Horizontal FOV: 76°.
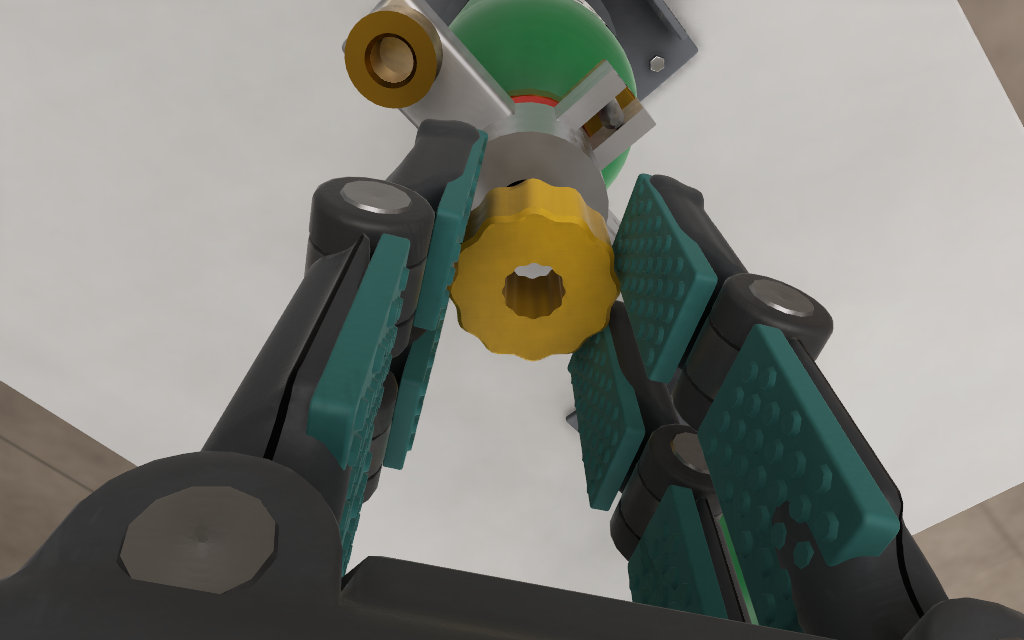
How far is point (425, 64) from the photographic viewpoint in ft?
0.491

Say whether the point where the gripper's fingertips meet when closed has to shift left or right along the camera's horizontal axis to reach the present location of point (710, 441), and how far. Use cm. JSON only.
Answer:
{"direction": "right", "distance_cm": 2.3}

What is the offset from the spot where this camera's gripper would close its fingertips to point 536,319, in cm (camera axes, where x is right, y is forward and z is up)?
(0.1, 0.4, -0.4)

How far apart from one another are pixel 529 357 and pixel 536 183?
3.6 cm

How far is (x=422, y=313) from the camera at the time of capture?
0.324 ft

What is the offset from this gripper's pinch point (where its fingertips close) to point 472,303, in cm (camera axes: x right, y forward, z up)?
(-1.2, 0.3, -0.1)

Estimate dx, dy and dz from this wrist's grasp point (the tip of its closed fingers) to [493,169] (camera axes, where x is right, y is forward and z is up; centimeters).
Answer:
(-0.9, 2.9, 3.2)

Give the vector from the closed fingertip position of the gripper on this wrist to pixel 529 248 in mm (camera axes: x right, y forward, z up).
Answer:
(-1, -4, 10)

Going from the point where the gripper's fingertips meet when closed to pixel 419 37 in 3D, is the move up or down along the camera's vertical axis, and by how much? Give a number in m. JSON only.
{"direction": "up", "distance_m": 0.059}

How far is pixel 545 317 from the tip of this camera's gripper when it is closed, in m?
0.006

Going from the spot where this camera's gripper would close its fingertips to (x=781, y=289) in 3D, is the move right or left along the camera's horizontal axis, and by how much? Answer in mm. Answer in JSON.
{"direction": "right", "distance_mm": 35}

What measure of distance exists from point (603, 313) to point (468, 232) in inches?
1.24

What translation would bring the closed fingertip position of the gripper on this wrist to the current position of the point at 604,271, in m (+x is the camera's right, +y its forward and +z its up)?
(0.014, -0.001, 0.005)

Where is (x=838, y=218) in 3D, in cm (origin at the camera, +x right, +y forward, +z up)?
(22.1, 44.4, 6.9)

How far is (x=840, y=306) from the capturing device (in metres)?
0.479

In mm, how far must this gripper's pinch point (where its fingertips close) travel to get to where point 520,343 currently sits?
12

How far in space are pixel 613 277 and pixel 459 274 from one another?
30 mm

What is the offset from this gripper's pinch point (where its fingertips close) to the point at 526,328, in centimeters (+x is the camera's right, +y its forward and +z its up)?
(-0.1, 0.5, -0.6)

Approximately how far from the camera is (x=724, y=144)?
41.9 centimetres

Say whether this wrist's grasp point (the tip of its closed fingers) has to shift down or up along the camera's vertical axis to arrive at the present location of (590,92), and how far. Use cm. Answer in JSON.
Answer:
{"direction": "up", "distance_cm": 5.3}
